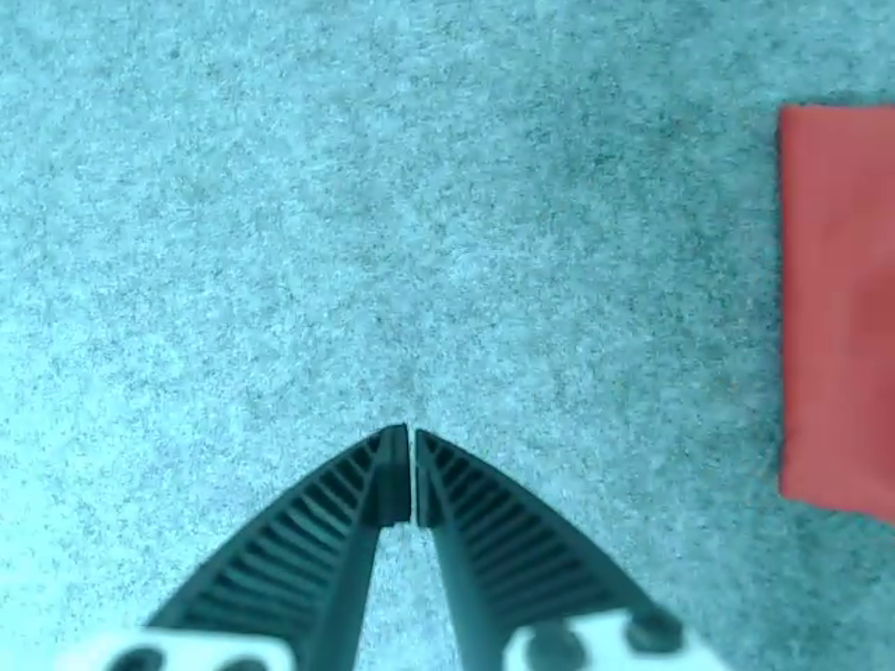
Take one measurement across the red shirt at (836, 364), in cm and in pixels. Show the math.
Real span: about 15.7 cm
Edges: (836, 106), (836, 509)
Span in pixels = 509 - 106 = 403 px
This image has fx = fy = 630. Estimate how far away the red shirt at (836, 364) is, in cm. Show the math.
Depth = focal length * real span / span in pixels = 630 * 15.7 / 403 = 24.5 cm
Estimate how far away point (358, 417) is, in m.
0.278
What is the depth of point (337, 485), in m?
0.112
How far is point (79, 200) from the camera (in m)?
0.295
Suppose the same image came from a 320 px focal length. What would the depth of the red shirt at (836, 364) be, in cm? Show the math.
Depth = focal length * real span / span in pixels = 320 * 15.7 / 403 = 12.5 cm
